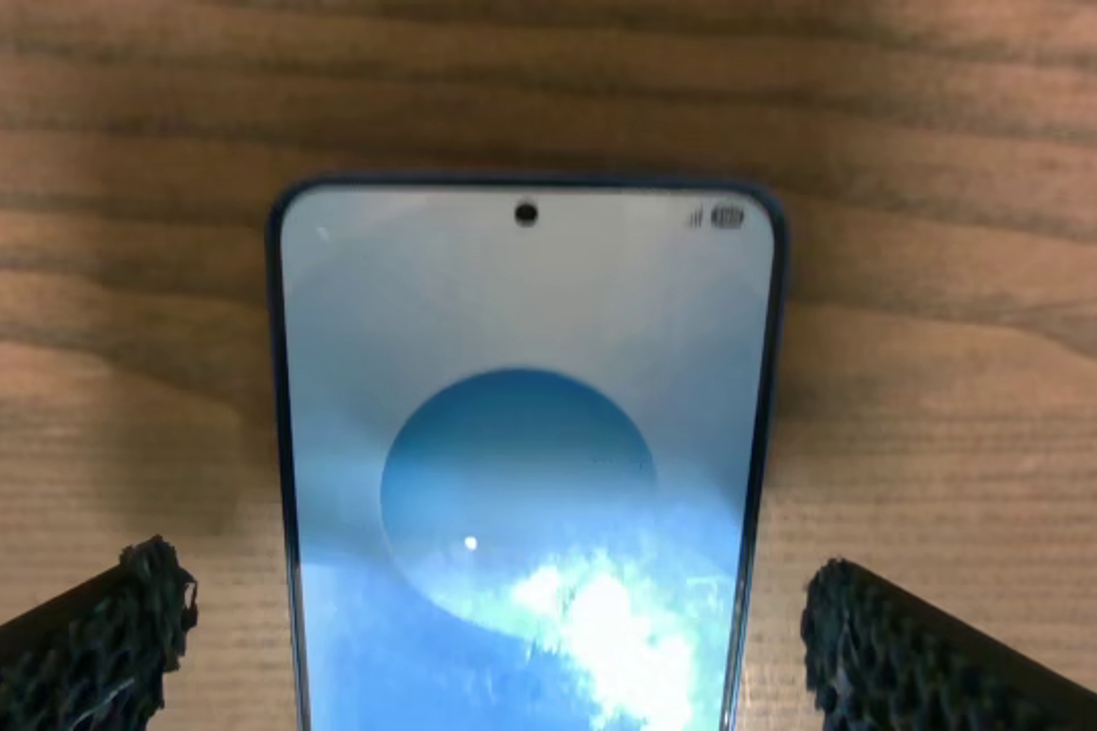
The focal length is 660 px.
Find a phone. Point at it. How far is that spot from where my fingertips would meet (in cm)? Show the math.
Where the fingertips would meet: pixel (490, 599), depth ~ 9.5 cm
Phone: pixel (525, 323), depth ~ 9.8 cm
Forward = object depth - fingertip depth = 9.8 - 9.5 = 0.3 cm
Right of the fingertips ~ 0.5 cm
Down from the fingertips ~ -4.0 cm
Distance = sqrt(forward**2 + right**2 + down**2) = sqrt(0.3**2 + 0.5**2 + (-4.0)**2) = 4.0 cm
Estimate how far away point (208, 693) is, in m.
0.123
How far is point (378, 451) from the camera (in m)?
0.103
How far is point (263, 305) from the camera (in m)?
0.106
